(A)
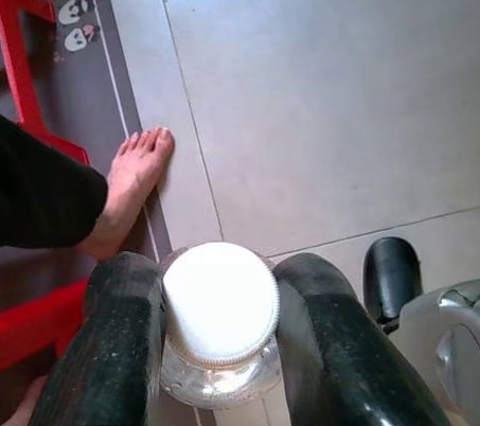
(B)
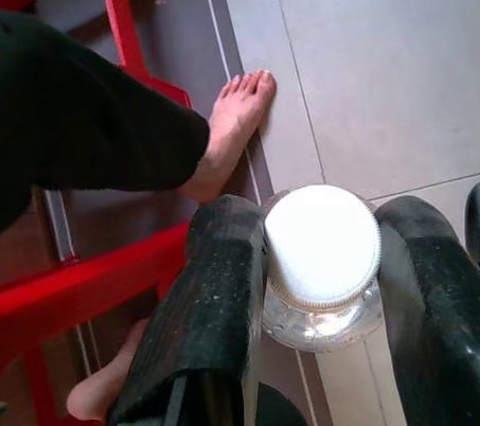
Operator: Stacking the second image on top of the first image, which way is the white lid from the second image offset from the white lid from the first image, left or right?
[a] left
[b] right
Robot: b
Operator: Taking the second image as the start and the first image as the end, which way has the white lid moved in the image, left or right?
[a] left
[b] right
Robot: a
